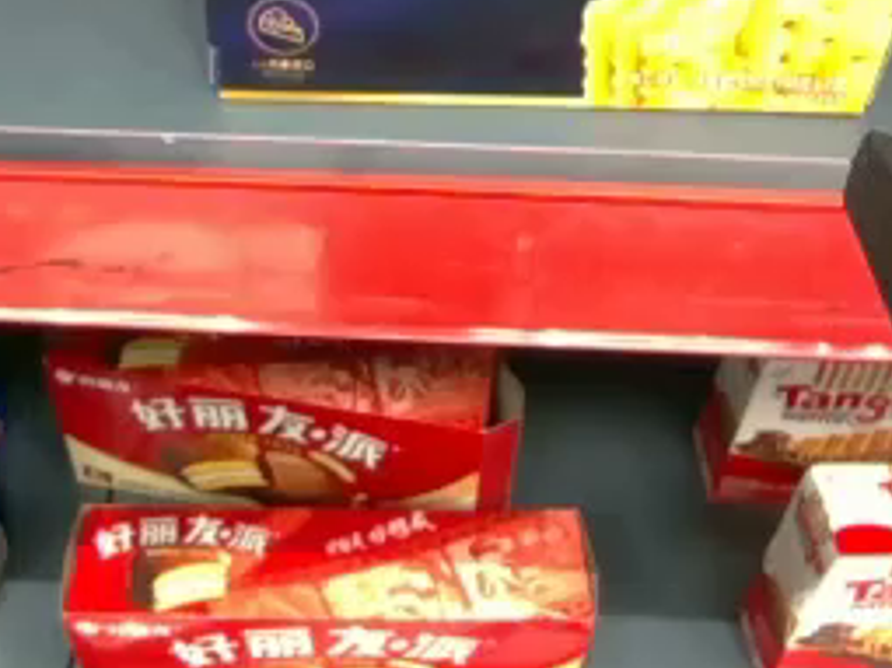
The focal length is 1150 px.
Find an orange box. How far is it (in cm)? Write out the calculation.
Location: (253, 617)
Endpoints: (64, 617), (592, 617)
Size in pixels = 592 - 64 = 528 px
True size: about 21.1 cm
Depth = focal length * true size / size in pixels = 1150 * 21.1 / 528 = 46.0 cm
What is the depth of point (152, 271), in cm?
26.6
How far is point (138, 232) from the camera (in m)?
0.262
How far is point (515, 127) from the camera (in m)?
0.253
